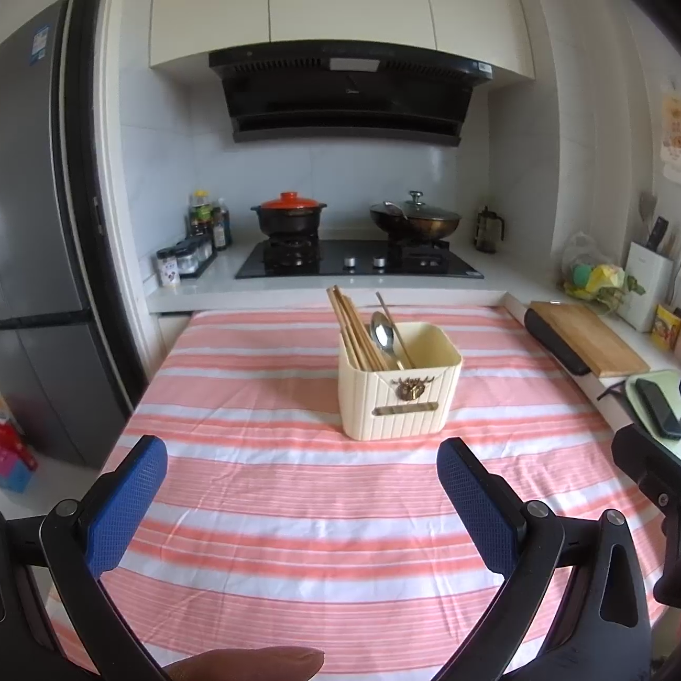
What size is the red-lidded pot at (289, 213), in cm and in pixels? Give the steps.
True size ≈ 20.4 cm
Edges: (257, 214), (321, 212)
Size in pixels = √((321 − 257)² + (214 − 212)²) = 64 px
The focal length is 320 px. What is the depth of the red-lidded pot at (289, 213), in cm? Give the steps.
Distance = focal length × true size ÷ size in pixels = 320 × 20.4 ÷ 64 = 102.0 cm
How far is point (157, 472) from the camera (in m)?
0.102
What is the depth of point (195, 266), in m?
0.961
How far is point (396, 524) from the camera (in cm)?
33.3
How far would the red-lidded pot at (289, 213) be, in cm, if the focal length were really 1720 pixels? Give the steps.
Distance = focal length × true size ÷ size in pixels = 1720 × 20.4 ÷ 64 = 548.2 cm
